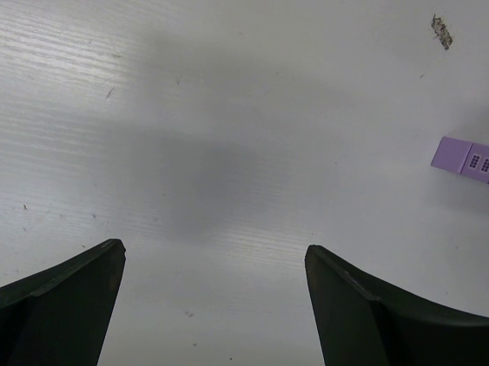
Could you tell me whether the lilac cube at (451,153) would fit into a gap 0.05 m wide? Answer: Yep
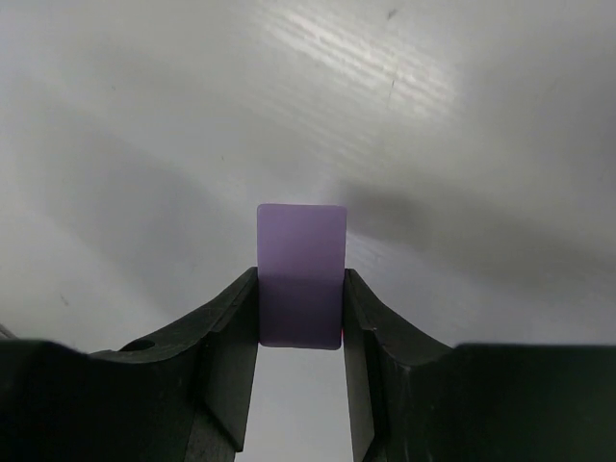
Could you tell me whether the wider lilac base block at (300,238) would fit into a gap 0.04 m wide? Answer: Yep
